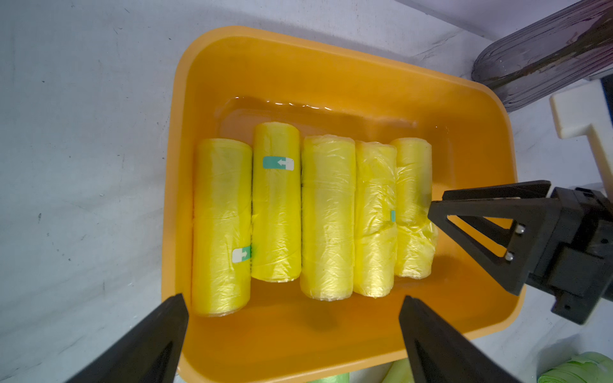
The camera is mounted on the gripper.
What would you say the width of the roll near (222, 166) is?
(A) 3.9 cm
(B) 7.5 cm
(A)
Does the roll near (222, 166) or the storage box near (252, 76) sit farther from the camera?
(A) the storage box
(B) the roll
(A)
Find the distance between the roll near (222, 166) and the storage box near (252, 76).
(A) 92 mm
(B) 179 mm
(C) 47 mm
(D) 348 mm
(A)
